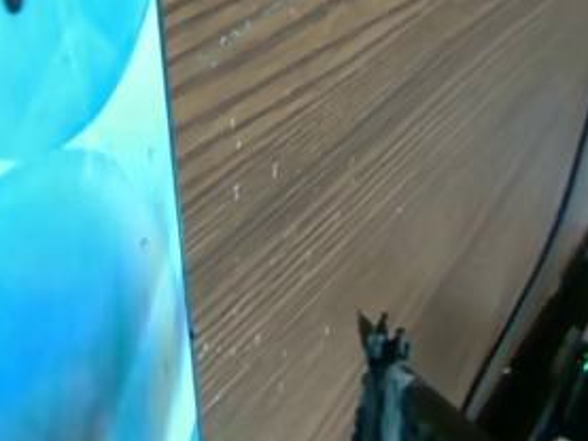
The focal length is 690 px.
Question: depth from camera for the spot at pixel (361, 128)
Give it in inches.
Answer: 6.8 inches.

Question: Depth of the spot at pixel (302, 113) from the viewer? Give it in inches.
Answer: 5.7 inches.

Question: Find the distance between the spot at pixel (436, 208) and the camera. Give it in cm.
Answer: 24.5 centimetres.

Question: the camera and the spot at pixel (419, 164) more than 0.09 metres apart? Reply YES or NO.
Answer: YES.

